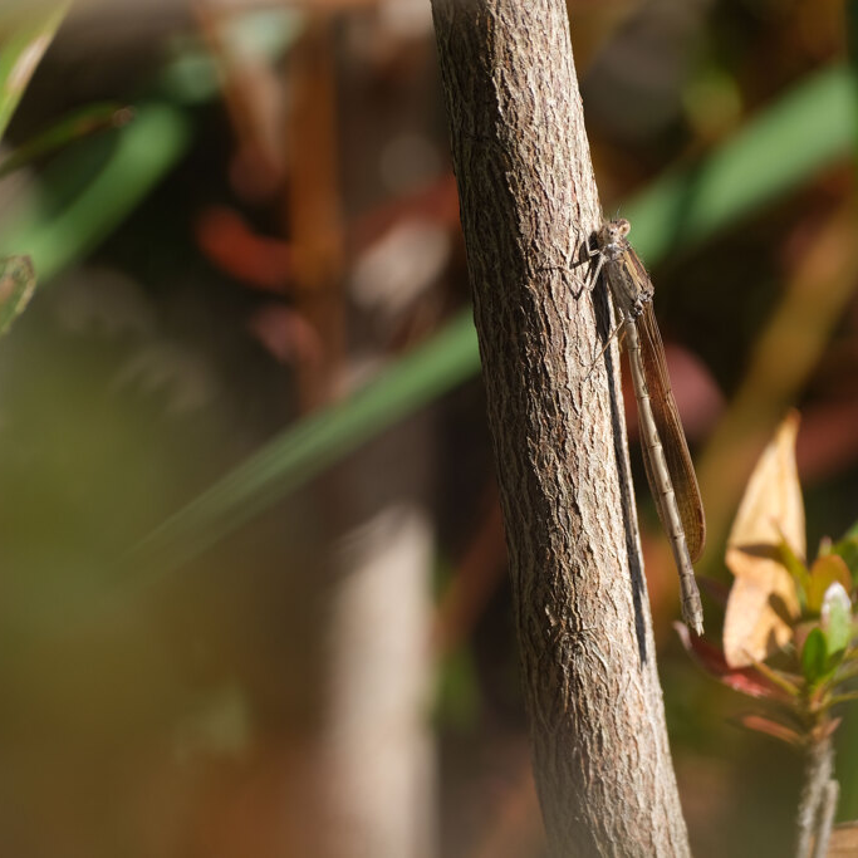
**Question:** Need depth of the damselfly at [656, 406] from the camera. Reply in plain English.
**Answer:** In this image, the depth of the damselfly at [656, 406] is roughly 0.127 m.

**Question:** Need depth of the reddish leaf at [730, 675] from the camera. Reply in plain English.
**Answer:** In this image, the depth of the reddish leaf at [730, 675] is roughly 0.103 m.

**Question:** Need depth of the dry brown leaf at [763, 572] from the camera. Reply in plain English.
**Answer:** In this image, the depth of the dry brown leaf at [763, 572] is roughly 0.106 m.

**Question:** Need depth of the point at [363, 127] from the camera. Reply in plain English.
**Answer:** In this image, the depth of the point at [363, 127] is roughly 0.186 m.

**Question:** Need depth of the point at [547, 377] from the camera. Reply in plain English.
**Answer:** In this image, the depth of the point at [547, 377] is roughly 0.088 m.

